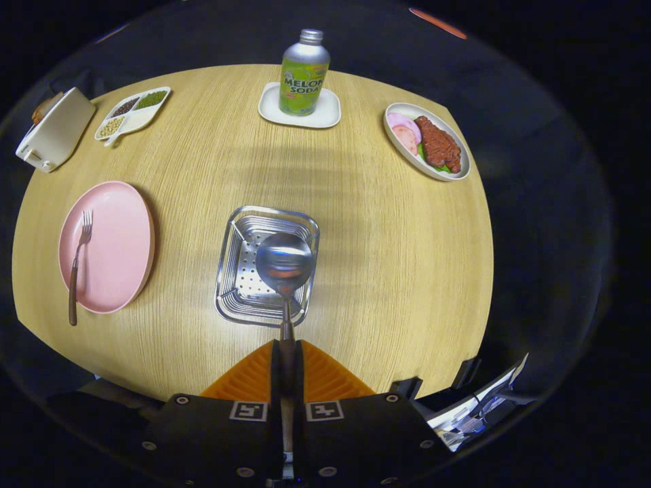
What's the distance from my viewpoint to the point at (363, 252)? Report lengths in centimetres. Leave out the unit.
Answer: 29.7
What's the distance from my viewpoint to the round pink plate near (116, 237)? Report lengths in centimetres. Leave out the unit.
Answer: 20.8
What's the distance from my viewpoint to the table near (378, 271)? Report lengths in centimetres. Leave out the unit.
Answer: 29.8
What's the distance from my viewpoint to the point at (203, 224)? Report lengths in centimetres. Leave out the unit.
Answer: 25.3
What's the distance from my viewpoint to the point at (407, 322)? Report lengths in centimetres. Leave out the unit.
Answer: 29.7
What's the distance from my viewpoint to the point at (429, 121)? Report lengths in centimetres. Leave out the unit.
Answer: 34.2
